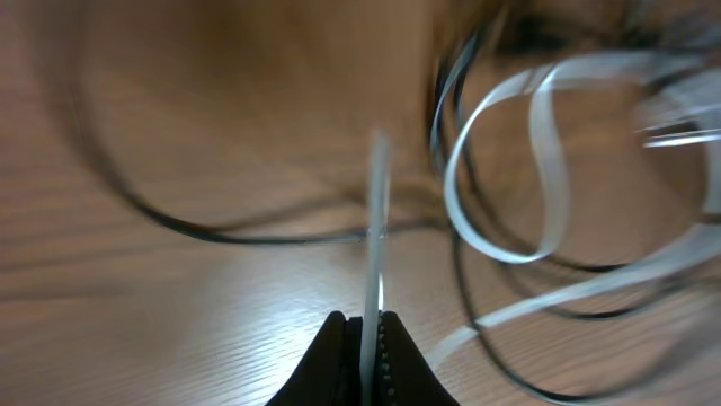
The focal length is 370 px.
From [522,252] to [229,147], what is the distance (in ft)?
0.702

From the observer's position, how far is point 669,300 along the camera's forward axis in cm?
31.5

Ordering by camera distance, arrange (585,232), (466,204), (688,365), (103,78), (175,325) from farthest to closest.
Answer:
(688,365), (585,232), (466,204), (175,325), (103,78)

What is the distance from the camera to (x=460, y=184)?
25.0cm

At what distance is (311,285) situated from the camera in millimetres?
230

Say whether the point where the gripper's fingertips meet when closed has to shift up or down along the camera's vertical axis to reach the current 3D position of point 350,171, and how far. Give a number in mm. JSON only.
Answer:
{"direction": "up", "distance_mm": 53}

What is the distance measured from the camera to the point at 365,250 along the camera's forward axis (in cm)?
23.7

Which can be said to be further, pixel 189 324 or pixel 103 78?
pixel 189 324

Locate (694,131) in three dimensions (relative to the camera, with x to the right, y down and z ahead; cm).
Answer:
(27.7, -6.0, 30.2)

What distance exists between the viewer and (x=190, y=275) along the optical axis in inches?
8.27

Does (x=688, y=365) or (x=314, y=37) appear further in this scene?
(x=688, y=365)

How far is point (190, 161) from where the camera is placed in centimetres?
20.4

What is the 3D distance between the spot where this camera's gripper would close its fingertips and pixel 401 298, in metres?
0.157

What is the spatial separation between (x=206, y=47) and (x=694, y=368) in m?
0.474

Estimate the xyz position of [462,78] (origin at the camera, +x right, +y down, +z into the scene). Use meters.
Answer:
(0.066, -0.083, 0.242)

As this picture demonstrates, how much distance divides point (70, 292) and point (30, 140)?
0.081 m

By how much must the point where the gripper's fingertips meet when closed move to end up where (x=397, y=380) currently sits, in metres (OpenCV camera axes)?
(0.007, -0.003, -0.032)

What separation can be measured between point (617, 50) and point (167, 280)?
35.0 centimetres

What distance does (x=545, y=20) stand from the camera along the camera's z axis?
255mm

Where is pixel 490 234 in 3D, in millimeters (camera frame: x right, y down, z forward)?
(91, 22, 260)

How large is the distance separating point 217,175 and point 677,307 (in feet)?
1.283

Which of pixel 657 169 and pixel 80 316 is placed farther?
pixel 657 169

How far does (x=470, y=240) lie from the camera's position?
257 millimetres

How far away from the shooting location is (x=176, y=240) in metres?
0.206

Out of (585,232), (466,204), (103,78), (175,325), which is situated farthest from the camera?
(585,232)

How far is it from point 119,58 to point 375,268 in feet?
0.614

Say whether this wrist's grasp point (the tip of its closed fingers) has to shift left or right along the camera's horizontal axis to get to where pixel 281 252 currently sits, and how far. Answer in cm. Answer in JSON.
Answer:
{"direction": "left", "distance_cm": 4.9}
